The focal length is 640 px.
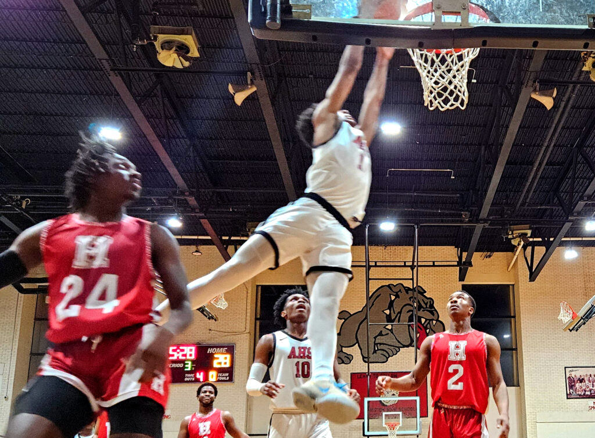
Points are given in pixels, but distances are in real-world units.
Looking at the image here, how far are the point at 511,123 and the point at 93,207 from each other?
9.26 m

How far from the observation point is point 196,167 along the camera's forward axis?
13594 mm

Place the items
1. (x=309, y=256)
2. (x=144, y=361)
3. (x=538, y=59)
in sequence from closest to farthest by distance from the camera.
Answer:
(x=144, y=361), (x=309, y=256), (x=538, y=59)

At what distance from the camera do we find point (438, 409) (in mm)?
5836

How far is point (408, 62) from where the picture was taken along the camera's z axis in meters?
10.4

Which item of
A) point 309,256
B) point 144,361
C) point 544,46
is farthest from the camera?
point 544,46

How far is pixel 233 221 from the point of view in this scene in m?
16.6

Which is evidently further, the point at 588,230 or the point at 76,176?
the point at 588,230

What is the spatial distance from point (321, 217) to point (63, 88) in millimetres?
9584

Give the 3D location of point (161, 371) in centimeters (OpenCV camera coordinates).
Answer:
(-48, 54, 223)

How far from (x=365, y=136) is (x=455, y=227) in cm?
1380

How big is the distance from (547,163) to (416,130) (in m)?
3.44

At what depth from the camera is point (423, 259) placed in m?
17.6

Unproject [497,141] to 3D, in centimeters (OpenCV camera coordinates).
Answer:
(368, -143, 1167)

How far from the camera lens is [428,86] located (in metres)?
5.82

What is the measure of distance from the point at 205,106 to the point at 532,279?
32.7 ft

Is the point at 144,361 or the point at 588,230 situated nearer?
the point at 144,361

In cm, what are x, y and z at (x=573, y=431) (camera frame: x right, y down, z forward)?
(682, 527, 1572)

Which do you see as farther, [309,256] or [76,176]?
[309,256]

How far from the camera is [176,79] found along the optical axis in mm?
11172

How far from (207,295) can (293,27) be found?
1.74 meters

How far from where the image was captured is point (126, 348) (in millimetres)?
2287

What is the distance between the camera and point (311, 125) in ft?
11.5
